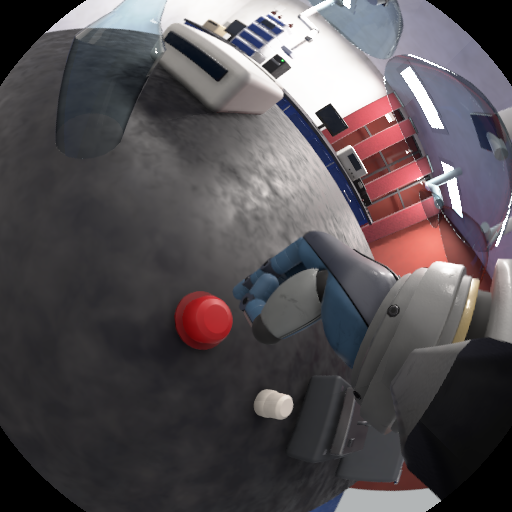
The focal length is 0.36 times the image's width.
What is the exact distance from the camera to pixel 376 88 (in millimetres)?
2411

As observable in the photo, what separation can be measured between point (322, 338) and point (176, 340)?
1.079ft

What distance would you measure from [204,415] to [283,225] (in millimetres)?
379

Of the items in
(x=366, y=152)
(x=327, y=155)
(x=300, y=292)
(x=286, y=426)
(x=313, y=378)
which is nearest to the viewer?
(x=300, y=292)

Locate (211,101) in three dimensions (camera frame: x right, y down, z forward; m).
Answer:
(-0.107, -0.373, 0.329)

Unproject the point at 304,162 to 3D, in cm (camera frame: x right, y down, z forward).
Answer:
(23.0, -44.3, 78.0)

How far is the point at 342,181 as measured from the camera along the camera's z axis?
106.94 inches

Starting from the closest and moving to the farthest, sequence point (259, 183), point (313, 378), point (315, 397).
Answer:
point (315, 397) → point (313, 378) → point (259, 183)

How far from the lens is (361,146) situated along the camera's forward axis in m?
3.29

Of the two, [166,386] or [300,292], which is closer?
[300,292]

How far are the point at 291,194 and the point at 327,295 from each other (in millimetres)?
485

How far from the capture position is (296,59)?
2.62 metres

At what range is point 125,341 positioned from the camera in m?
0.13

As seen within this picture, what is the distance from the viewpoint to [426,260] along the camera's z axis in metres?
3.10

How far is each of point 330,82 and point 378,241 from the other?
4733 mm

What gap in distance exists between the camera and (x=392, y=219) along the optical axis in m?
4.01

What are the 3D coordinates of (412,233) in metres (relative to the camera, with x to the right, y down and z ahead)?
(4.513, -0.649, 3.976)

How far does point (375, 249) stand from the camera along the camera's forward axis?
15.645ft

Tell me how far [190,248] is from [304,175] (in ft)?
2.06

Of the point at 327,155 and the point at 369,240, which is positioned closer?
the point at 327,155

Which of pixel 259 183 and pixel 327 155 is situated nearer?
pixel 259 183

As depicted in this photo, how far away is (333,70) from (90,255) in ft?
17.82

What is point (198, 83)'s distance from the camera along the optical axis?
300 mm
